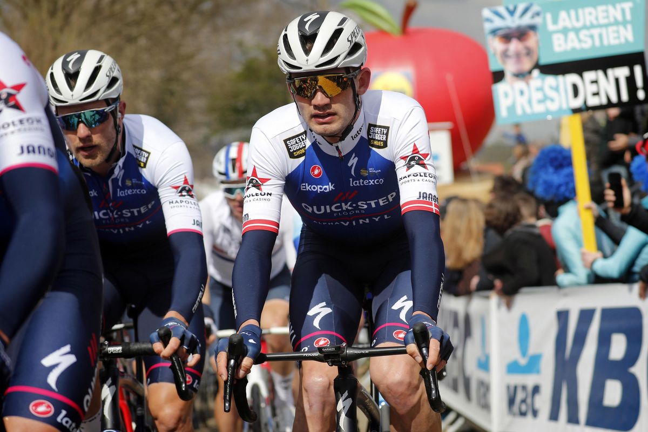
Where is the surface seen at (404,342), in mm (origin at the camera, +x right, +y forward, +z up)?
(338, 3625, -531)

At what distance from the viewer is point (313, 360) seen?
396cm

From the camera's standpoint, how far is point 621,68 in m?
7.93

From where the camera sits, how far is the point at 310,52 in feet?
13.8

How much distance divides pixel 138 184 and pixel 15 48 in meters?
2.21

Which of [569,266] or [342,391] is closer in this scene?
[342,391]

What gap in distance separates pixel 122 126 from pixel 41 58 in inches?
444

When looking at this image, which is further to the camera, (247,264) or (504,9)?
(504,9)

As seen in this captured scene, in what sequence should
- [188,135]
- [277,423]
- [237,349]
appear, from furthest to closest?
[188,135]
[277,423]
[237,349]

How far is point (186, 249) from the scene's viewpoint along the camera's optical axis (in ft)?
15.5

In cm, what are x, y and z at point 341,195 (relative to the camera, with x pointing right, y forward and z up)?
(9, 451, 11)

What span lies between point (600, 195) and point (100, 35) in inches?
576

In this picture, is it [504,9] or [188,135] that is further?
[188,135]

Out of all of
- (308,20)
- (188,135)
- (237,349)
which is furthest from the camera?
(188,135)

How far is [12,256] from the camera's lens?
2.88 meters

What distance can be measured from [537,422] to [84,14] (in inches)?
599

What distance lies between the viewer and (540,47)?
830 cm

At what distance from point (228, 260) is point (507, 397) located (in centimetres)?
292

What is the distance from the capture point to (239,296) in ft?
13.2

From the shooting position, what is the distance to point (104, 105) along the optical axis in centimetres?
500

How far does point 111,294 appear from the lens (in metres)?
5.56

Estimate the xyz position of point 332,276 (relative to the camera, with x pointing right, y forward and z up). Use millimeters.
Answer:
(44, 4590, -322)

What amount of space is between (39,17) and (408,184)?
14632 millimetres
